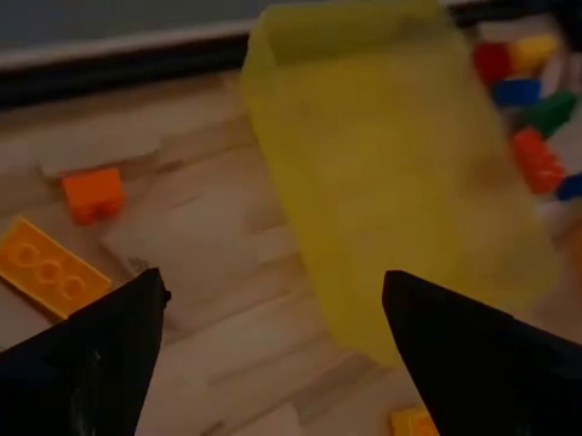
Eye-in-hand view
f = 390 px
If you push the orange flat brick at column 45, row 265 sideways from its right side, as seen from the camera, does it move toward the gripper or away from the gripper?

away from the gripper

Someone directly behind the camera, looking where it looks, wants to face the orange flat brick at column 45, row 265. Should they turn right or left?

left

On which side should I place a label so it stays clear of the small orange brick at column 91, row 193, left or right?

right

